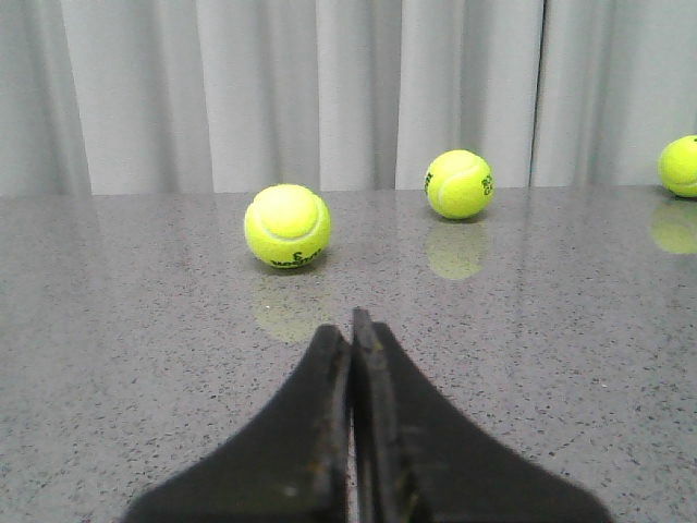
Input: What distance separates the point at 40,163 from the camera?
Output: The depth is 70.0 cm.
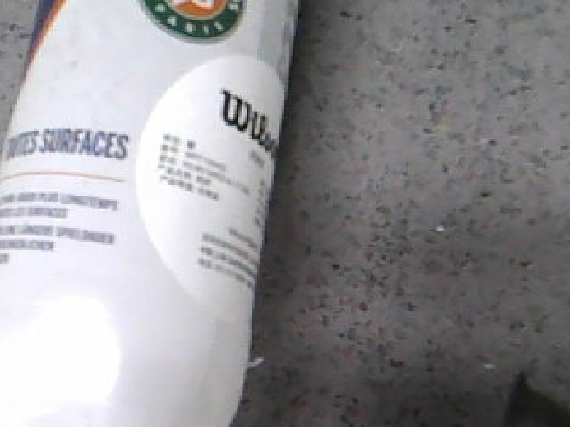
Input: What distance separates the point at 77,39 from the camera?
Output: The depth is 20.8 cm.
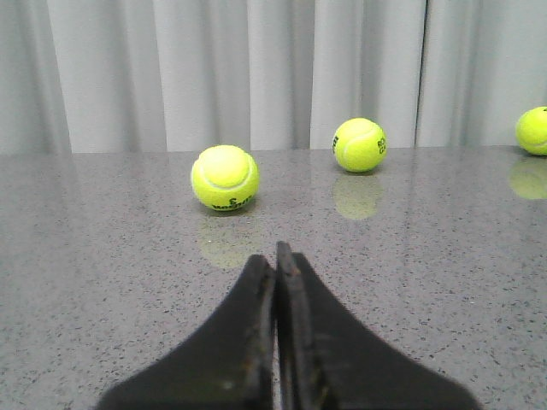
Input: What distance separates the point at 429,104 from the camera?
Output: The depth is 64.6 cm.
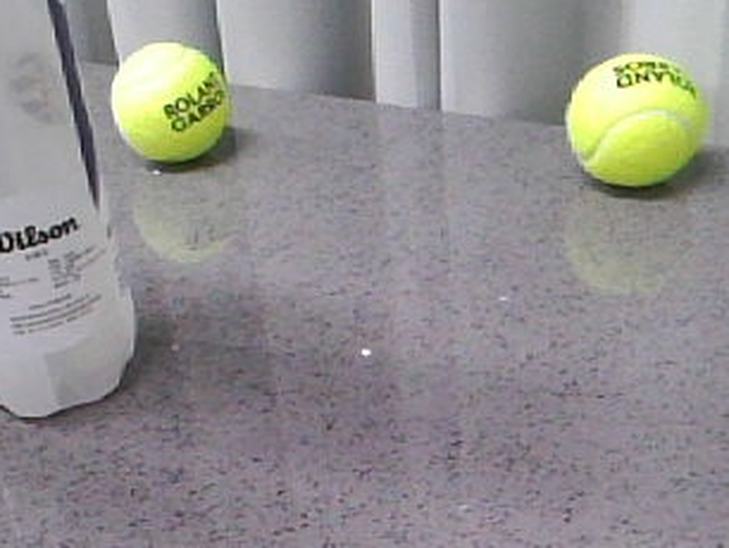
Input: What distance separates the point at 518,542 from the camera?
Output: The depth is 39.5 cm.
